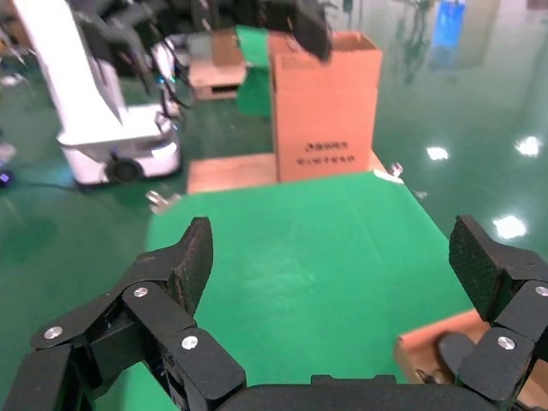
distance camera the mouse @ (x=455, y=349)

It's about 0.48 m away.

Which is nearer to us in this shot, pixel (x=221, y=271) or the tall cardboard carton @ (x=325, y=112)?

Looks like pixel (x=221, y=271).

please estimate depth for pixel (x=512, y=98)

Estimated at 2.21 m.

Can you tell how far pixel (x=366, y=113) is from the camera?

Close to 1.38 m.

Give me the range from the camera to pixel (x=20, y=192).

Roughly 2.06 m from the viewpoint.

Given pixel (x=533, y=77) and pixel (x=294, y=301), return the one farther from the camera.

Pixel (x=533, y=77) is deeper.

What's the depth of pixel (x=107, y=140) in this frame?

1.96 m, roughly.

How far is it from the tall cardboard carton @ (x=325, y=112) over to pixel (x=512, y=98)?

Straight line: 1.59 m.

